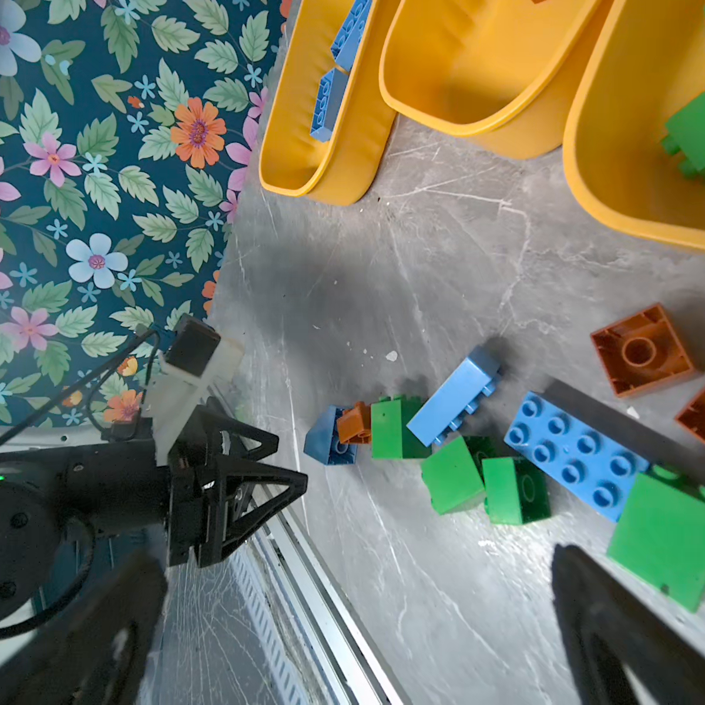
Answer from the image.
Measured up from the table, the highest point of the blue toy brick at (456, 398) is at 0.033m.
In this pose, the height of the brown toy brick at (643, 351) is 0.024m.
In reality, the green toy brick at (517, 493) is 0.035m wide.
